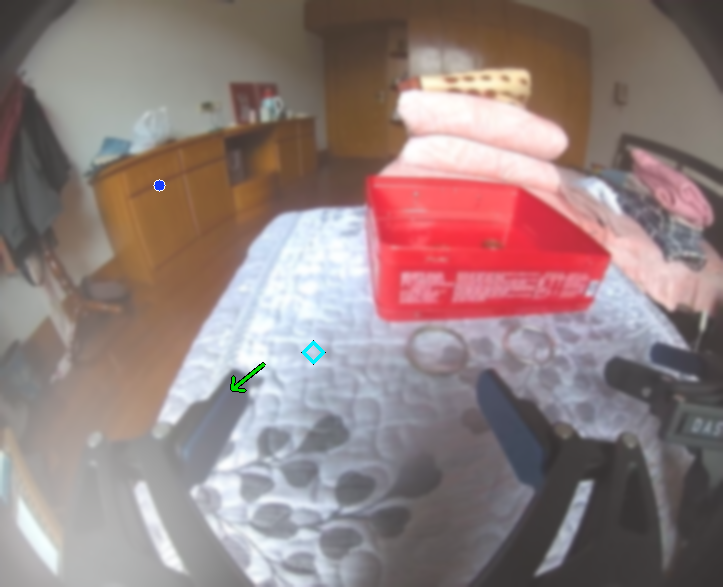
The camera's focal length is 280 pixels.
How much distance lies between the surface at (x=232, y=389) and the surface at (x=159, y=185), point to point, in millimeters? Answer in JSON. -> {"answer_mm": 1540}
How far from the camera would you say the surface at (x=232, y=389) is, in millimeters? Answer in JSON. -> {"answer_mm": 89}
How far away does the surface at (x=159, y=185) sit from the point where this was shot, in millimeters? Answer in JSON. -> {"answer_mm": 1075}
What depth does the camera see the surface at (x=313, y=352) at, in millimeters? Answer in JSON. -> {"answer_mm": 204}
